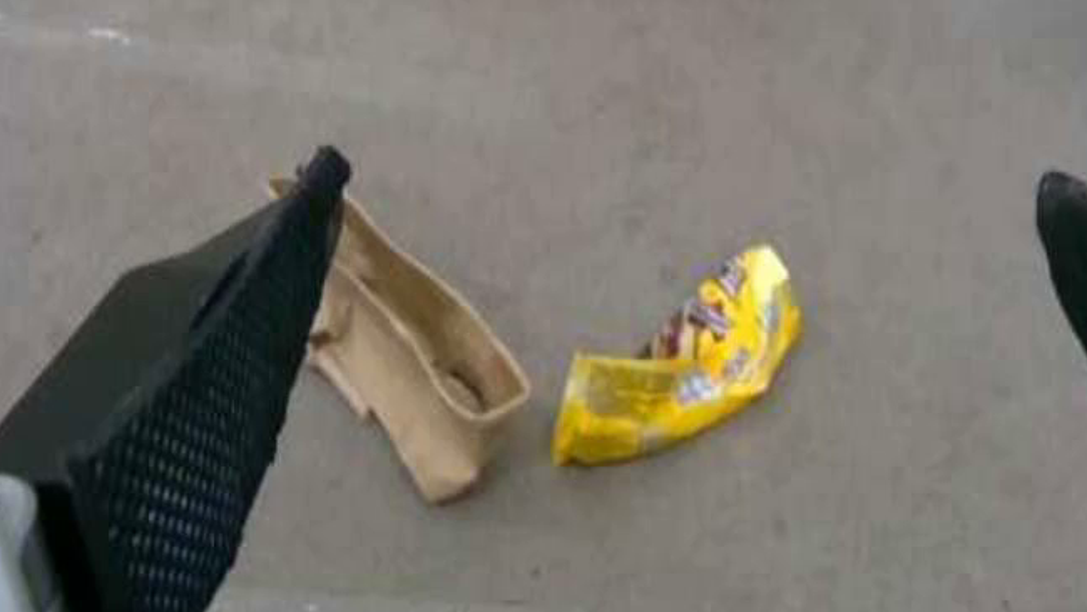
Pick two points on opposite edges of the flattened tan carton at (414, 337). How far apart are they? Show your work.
Actual size ≈ 9.8 cm
Endpoints: (342, 397), (462, 298)
Size in pixels = √((462 - 342)² + (397 - 298)²) = 156 px
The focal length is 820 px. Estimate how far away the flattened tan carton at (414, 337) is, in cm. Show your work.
Depth = focal length × actual size / size in pixels = 820 × 9.8 / 156 = 51.5 cm
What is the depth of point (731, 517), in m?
0.493
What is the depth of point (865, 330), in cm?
60.1
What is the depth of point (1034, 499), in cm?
52.3
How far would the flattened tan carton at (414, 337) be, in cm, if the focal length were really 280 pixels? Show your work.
Depth = focal length × actual size / size in pixels = 280 × 9.8 / 156 = 17.6 cm
